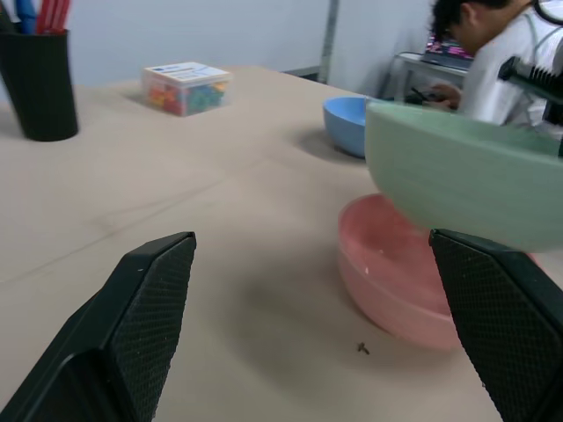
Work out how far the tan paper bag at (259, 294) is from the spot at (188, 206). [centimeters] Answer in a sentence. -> This image doesn't seem to have a tan paper bag in it.
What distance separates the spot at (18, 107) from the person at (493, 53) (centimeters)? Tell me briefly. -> Roughly 100.8 cm.
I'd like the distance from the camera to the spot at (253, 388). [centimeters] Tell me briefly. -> Looks like 19.5 cm.
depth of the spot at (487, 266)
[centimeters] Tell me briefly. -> Somewhere near 7.5 cm.
